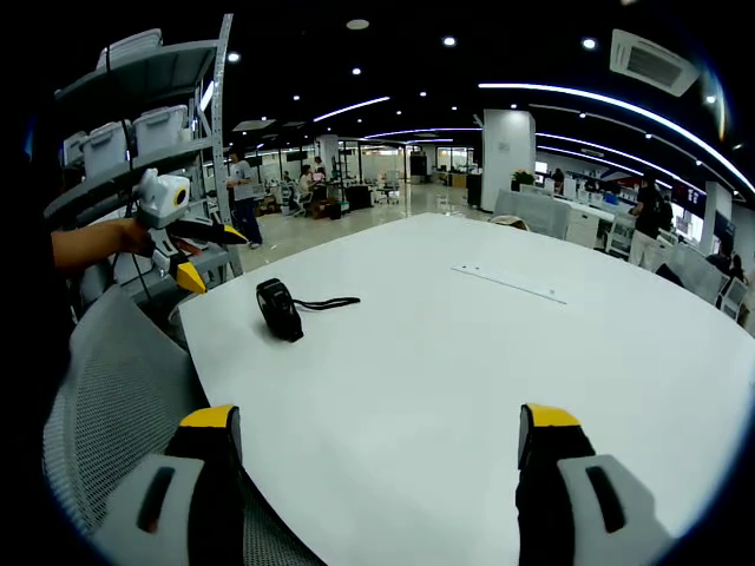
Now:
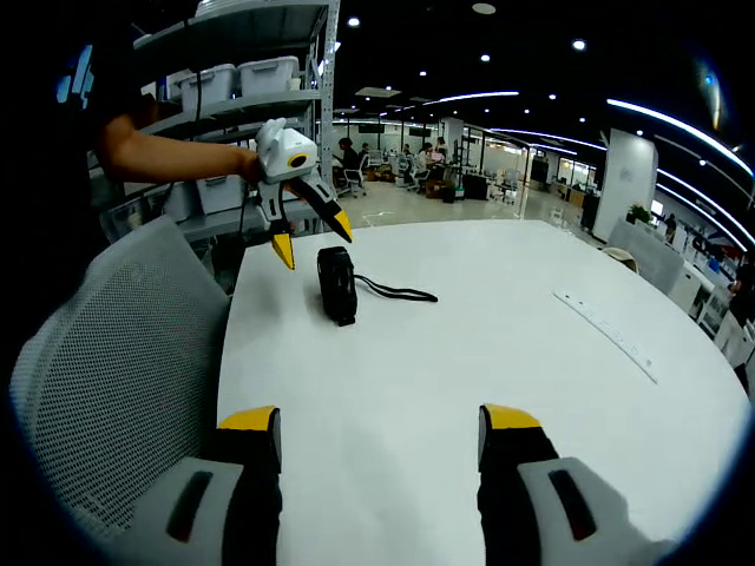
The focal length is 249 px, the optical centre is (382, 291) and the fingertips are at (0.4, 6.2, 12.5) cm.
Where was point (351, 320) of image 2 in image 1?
[301, 334]
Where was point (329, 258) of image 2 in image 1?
[268, 290]
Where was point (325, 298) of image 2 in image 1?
[270, 325]
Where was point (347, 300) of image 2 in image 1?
[292, 319]
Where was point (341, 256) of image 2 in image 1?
[278, 285]
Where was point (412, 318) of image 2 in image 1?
[346, 319]
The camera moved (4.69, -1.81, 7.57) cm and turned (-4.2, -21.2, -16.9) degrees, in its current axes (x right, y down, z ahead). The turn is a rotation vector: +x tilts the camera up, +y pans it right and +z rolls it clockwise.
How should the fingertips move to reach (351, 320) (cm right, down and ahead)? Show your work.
Same point in image 1: (301, 334)
Lens distortion: too large to triangulate
Depth by eye ~ 33.9 cm
Right of the camera = (x - centre x) * depth / focal length = (351 - 382) * 33.9 / 249 = -4.2 cm
Down from the camera = (y - centre y) * depth / focal length = (320 - 291) * 33.9 / 249 = 3.9 cm
Offset = (right, down, depth) - fingertips = (-4.2, 3.9, 33.9) - (0.4, 6.2, 12.5) = (-4.6, -2.3, 21.4) cm
Would closing now pinch that exact spot? no
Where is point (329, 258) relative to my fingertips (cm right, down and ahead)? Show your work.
Same point in image 1: (268, 290)
Lens distortion: too large to triangulate
Depth by eye ~ 33.2 cm
Right of the camera ~ -7.2 cm
Down from the camera ~ -4.5 cm
Offset = (right, down, depth) - fingertips = (-7.2, -4.5, 33.2) - (0.4, 6.2, 12.5) = (-7.6, -10.7, 20.7) cm
Would closing now pinch that exact spot? no
